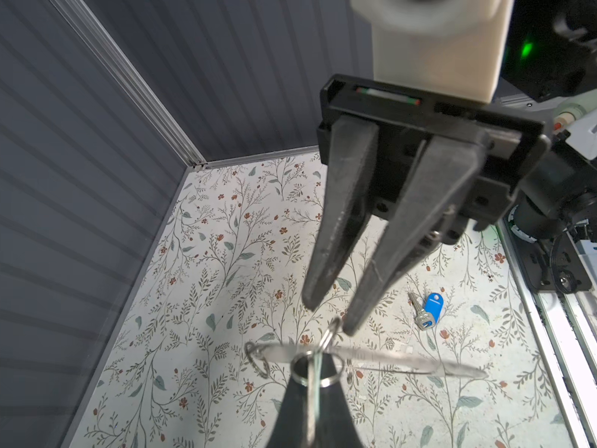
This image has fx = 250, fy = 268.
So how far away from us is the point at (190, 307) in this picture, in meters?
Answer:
0.501
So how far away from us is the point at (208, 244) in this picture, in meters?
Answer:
0.573
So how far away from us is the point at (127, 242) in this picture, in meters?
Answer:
0.597
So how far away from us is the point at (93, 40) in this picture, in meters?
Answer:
0.535
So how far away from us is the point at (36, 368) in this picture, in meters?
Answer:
0.437
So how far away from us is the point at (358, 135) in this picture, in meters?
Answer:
0.113
